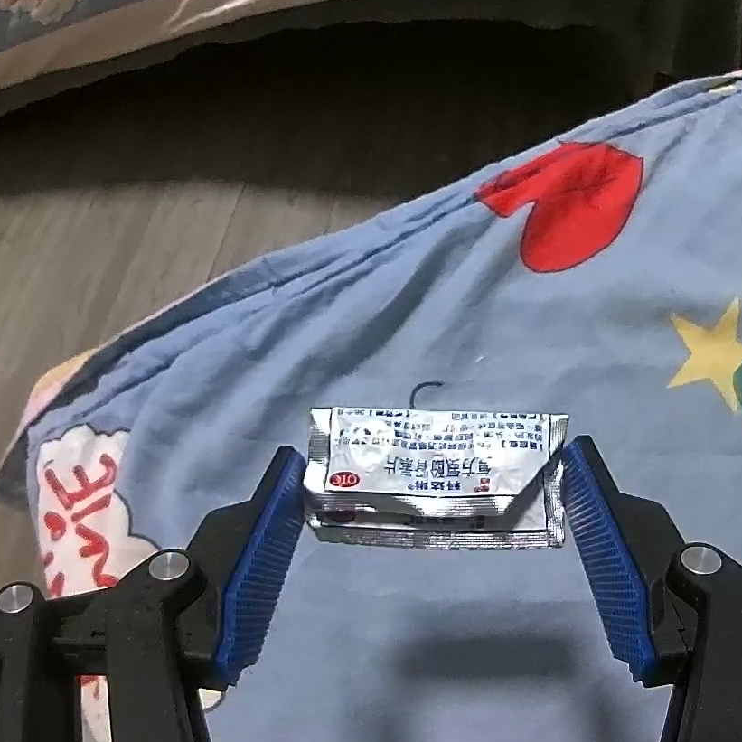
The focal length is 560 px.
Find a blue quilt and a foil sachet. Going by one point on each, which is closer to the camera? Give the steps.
Blue quilt: pixel (619, 353), depth ~ 22.3 cm
Foil sachet: pixel (434, 475), depth ~ 11.3 cm
Depths: 11.3 < 22.3
Closer: foil sachet
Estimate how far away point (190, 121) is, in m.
0.691
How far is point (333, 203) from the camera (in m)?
0.591
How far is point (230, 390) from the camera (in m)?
0.215
